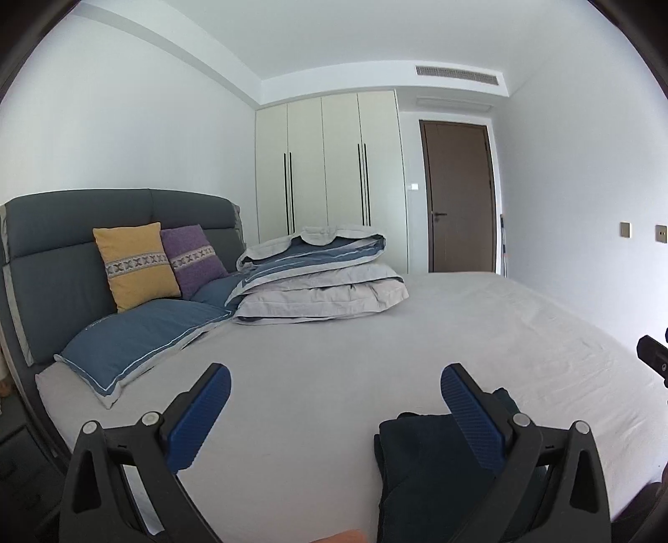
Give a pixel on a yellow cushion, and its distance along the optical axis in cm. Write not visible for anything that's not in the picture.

(133, 263), 88 cm

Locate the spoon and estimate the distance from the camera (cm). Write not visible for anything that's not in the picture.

not visible

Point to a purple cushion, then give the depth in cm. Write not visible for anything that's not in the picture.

(194, 259), 129 cm

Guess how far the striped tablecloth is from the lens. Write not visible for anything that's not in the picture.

not visible

